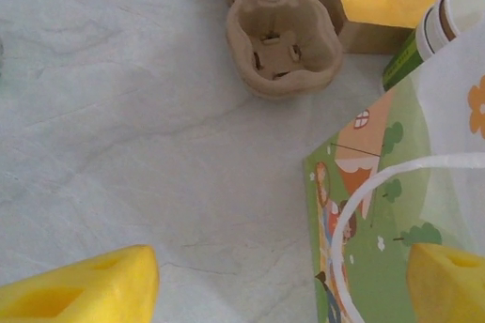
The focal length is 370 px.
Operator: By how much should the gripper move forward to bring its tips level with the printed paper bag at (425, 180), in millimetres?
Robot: 88 millimetres
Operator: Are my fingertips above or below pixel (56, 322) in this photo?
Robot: Above
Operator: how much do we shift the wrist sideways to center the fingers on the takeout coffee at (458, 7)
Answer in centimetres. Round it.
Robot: Right: 15 centimetres
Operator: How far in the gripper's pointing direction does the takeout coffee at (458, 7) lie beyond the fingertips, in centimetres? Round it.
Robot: 24 centimetres
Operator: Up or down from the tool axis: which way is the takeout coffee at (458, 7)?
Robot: Up
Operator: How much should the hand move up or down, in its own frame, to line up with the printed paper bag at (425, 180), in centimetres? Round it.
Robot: Down: 4 centimetres
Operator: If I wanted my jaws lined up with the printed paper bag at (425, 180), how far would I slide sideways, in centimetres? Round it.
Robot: Right: 7 centimetres
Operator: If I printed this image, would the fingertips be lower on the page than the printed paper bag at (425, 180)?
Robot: Yes
